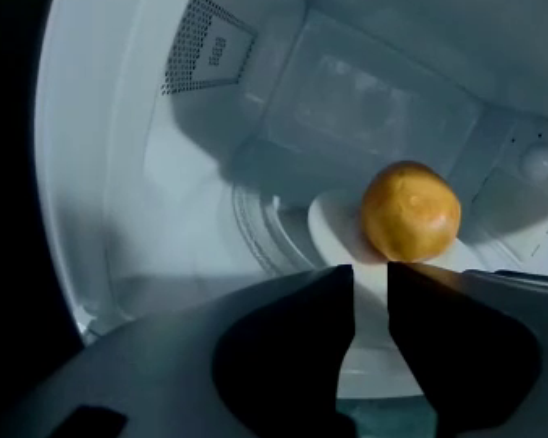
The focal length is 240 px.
The spot at pixel (386, 208) appears at a camera distance of 12.4 centimeters.
The picture puts the spot at pixel (300, 70) at a depth of 26.0 centimeters.
In this image, the depth of the spot at pixel (242, 90) is roughly 23.2 centimeters.
The nearer to the camera, of the spot at pixel (399, 96) and the spot at pixel (347, 18), is the spot at pixel (347, 18).
The spot at pixel (425, 210) is at a depth of 11.3 centimeters.
